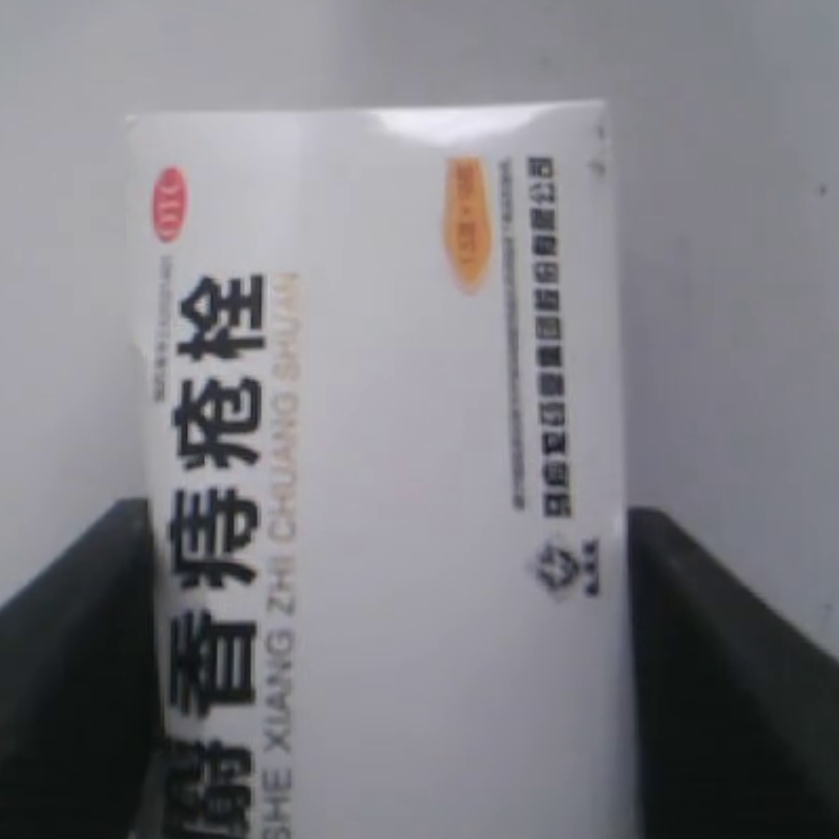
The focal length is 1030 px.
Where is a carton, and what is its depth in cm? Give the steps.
Position in the image: (384, 479)
Edges: (149, 493), (625, 476)
Size in the image = sqrt((625 - 149)^2 + (493 - 476)^2) = 476 px
Actual size: about 4.7 cm
Depth = focal length * actual size / size in the image = 1030 * 4.7 / 476 = 10.2 cm
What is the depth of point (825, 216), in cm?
15.6
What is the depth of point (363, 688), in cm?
9.9
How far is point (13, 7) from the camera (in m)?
0.172
